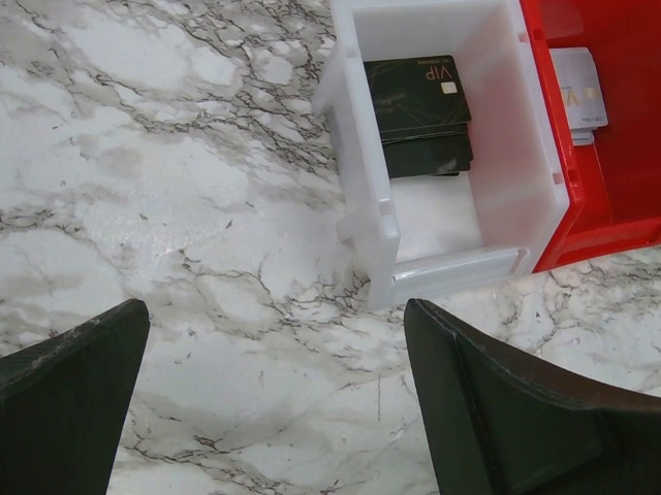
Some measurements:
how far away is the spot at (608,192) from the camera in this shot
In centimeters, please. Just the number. 37.4
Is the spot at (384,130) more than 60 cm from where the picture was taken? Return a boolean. false
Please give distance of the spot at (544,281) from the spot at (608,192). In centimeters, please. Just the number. 9.3
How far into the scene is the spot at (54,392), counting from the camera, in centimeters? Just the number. 8.6
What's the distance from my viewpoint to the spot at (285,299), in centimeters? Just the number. 30.1
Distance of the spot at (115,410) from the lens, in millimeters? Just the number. 116
